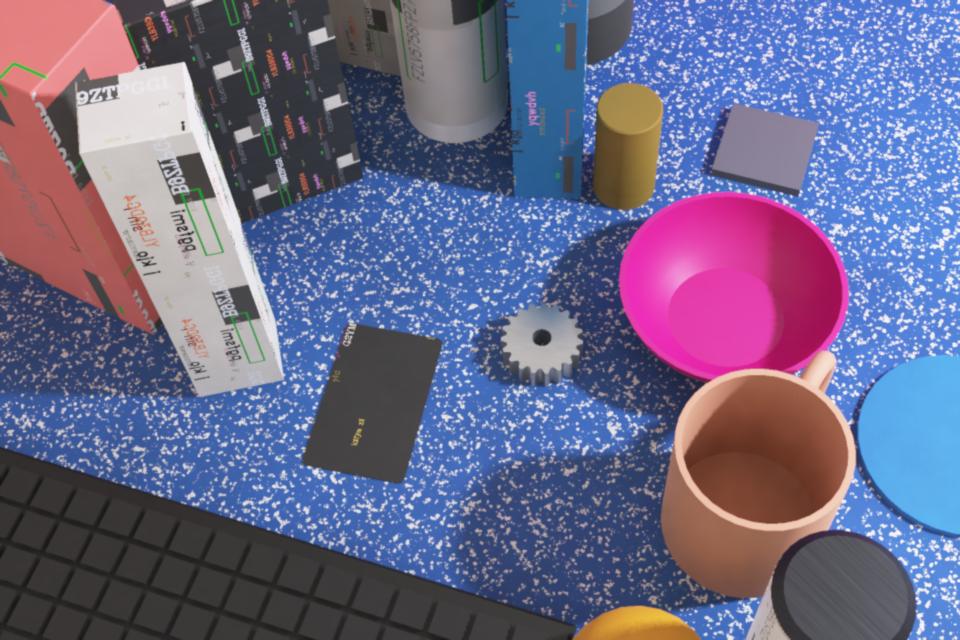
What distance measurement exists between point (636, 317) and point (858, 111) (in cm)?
20.9

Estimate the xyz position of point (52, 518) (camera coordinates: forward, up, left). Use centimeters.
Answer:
(64.4, -9.8, 21.0)

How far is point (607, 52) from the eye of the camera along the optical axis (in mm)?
795

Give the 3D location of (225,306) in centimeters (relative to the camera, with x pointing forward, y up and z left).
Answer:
(62.5, 0.6, 12.1)

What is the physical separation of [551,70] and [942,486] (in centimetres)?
28.1

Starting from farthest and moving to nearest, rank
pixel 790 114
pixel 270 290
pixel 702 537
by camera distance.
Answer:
1. pixel 790 114
2. pixel 270 290
3. pixel 702 537

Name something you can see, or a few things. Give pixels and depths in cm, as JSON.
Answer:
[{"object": "mug", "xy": [754, 474], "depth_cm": 64.9}, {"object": "bowl", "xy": [733, 286], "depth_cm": 70.7}]

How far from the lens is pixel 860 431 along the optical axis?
0.66 m

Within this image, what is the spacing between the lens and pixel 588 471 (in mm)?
659

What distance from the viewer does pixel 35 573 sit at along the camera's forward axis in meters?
0.63

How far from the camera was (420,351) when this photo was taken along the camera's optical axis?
0.70 meters

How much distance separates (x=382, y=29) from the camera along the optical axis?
0.77m

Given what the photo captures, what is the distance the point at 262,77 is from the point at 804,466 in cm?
33.1

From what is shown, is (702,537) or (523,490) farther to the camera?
(523,490)

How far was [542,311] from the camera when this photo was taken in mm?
692

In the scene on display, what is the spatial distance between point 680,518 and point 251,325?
0.23 m

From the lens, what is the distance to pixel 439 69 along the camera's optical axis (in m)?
0.72

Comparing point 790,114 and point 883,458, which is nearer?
point 883,458
